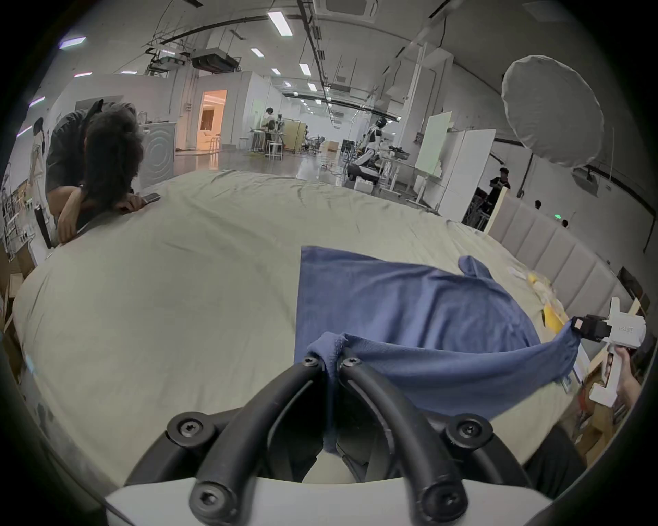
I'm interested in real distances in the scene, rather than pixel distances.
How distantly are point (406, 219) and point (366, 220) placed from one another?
25.5 centimetres

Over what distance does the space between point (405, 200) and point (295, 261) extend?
12.565ft

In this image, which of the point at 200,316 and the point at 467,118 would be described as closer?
the point at 200,316

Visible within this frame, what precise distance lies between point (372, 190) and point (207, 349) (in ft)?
11.485

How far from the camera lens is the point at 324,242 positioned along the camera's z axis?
450mm

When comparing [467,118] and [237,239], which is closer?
[237,239]

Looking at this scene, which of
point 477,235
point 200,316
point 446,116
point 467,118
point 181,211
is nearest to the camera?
point 200,316

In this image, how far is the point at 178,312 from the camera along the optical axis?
21.3 centimetres

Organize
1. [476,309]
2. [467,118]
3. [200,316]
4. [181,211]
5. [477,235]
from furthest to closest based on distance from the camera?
[467,118], [477,235], [181,211], [476,309], [200,316]

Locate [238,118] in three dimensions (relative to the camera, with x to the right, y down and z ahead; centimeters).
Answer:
(-288.1, -464.1, 464.6)

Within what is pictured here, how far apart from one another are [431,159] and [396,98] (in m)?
3.976

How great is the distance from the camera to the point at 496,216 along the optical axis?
3.307 feet

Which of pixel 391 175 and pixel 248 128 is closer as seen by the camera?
pixel 391 175

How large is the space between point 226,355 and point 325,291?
7.05 inches

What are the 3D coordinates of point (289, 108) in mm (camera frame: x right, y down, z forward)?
(-1395, -5504, 5388)

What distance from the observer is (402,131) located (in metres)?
4.557

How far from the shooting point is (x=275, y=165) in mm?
3997

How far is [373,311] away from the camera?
0.299 meters

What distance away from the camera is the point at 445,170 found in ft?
10.172

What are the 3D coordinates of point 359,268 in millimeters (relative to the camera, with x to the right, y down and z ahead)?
(59, 9, 382)

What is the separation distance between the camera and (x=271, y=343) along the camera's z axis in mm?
220

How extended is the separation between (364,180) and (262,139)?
3894 mm

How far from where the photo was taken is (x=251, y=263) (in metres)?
0.333
